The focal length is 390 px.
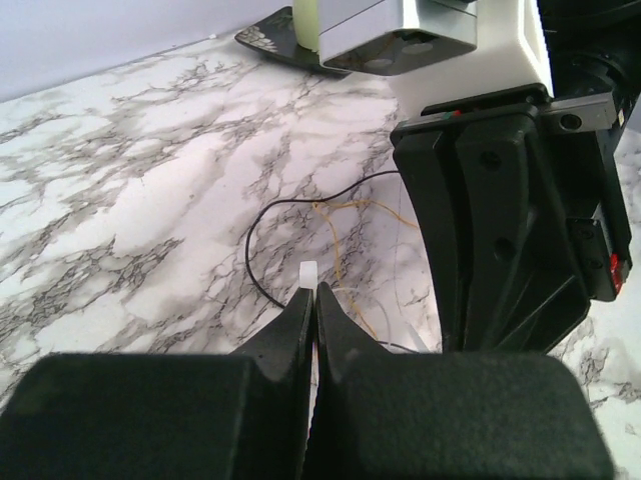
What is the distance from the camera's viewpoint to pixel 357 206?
1.270 feet

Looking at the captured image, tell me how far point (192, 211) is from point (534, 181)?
0.296 meters

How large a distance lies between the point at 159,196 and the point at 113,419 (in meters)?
0.370

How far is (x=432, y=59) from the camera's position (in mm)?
140

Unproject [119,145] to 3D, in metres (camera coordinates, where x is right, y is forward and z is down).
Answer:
(-0.214, 0.417, -0.103)

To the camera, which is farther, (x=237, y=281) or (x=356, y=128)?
(x=356, y=128)

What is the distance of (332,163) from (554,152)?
11.98 inches

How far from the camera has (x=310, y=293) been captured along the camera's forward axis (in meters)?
0.133

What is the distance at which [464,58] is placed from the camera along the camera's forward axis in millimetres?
136

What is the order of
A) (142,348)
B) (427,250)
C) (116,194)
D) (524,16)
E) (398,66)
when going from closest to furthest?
1. (524,16)
2. (398,66)
3. (427,250)
4. (142,348)
5. (116,194)

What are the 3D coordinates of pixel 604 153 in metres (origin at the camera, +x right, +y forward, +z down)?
(0.099, 0.136, -0.031)

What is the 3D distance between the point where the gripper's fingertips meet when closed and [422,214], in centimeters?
5.7

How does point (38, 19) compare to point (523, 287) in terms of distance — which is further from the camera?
point (38, 19)

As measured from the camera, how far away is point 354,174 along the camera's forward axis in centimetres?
42.1

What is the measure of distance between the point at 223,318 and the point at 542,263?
212mm

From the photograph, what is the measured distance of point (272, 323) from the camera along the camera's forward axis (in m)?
0.103

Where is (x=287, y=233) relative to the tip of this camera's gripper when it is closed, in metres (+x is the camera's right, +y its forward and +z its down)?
(-0.023, 0.203, -0.025)

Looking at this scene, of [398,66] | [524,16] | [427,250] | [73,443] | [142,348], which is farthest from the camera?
[142,348]

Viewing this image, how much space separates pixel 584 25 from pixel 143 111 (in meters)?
0.449

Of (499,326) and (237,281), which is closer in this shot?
(499,326)

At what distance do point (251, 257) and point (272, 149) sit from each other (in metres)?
0.158

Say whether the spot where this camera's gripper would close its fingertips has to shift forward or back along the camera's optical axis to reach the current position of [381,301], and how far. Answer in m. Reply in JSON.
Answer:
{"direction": "forward", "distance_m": 0.163}

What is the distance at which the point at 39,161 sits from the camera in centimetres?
38.6

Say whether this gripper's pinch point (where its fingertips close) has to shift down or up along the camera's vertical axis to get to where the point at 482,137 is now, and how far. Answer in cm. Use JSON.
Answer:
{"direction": "up", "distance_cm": 5.2}

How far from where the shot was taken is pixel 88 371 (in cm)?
3.3

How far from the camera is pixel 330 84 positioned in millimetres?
560

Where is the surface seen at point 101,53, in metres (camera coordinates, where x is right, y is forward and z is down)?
(-0.310, 0.551, -0.267)
